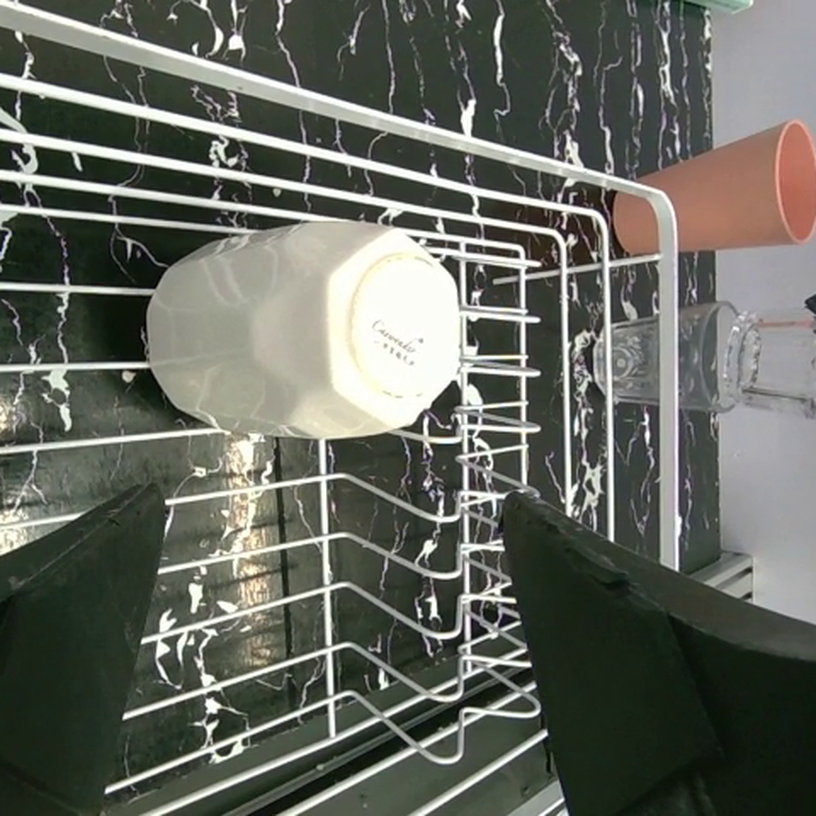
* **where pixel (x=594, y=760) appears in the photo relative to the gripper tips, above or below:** below
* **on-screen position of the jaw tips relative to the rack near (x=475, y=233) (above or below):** below
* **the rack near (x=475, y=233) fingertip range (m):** 0.336
